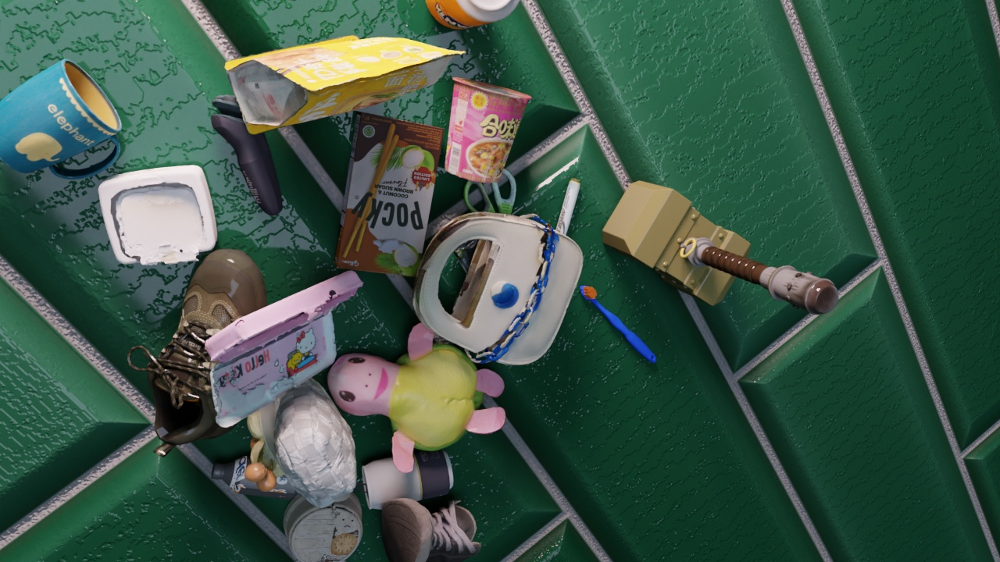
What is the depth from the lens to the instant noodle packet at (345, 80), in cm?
71.9
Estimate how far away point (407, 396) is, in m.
0.884
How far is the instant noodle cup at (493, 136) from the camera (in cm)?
86.7
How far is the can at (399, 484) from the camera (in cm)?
96.6
